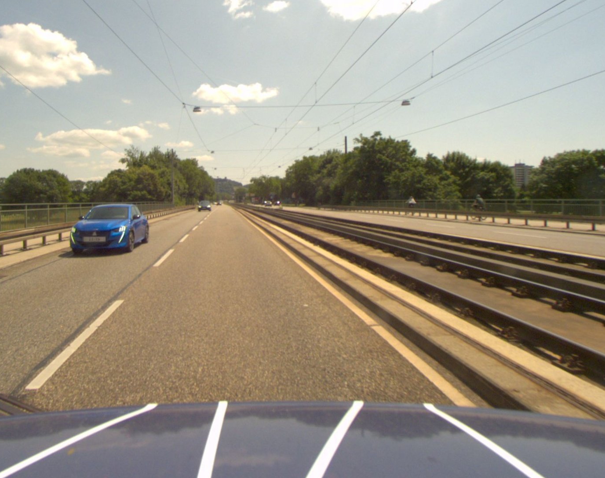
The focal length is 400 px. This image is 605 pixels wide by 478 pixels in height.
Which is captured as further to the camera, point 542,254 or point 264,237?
point 264,237

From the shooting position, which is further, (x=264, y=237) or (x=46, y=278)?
(x=264, y=237)

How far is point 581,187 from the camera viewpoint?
7969 centimetres

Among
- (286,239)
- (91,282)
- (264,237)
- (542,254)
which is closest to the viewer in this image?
(91,282)

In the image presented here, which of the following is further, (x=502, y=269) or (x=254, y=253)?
(x=254, y=253)

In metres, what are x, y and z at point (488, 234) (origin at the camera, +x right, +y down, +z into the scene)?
(8.27, -0.32, 20.88)

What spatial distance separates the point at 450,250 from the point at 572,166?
7964cm

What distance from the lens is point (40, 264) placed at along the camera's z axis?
31.5 ft

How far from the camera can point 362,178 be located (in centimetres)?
6246

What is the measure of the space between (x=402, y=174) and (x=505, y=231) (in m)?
32.2

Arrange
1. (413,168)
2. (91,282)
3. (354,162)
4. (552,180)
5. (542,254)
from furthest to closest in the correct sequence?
(552,180), (354,162), (413,168), (542,254), (91,282)

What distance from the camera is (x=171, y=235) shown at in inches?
695

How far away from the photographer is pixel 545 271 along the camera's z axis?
10237 mm

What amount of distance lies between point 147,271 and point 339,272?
4287 millimetres

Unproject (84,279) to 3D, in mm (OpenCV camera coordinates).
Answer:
(-4719, 884, 7941)

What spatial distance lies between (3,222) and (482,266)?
17.3 meters

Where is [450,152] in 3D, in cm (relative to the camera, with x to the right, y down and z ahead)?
(2781, -1727, 8506)

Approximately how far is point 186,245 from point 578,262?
10717 mm

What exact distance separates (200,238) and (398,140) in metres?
51.2

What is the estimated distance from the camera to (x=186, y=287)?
7.30m

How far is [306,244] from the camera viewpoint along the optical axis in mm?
14016

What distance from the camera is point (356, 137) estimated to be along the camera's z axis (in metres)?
63.9

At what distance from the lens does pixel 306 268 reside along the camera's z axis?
9406 millimetres
